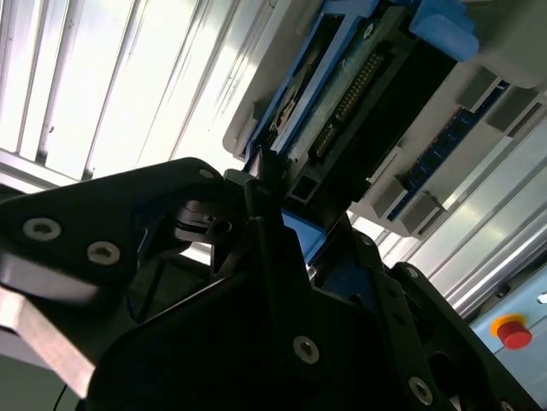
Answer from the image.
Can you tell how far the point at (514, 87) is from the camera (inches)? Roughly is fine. 10 in or so.
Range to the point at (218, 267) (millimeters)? Around 104 mm.
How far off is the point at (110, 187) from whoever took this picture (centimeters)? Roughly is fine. That's 8 cm.
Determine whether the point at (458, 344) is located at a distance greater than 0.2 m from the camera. No.
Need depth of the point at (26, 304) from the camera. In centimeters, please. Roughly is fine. 6 cm, roughly.
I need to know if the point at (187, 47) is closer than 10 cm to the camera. No.
